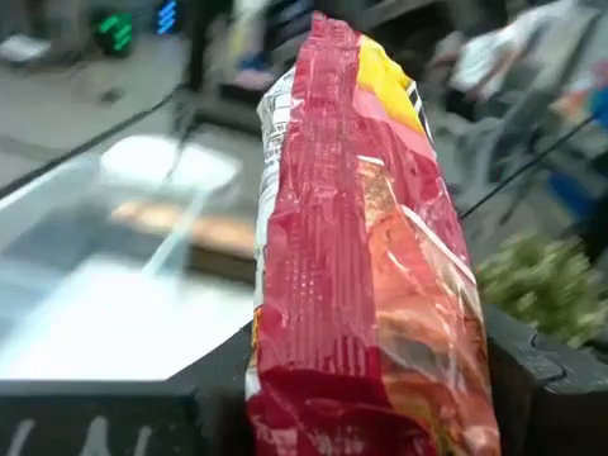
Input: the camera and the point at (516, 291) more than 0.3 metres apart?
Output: Yes
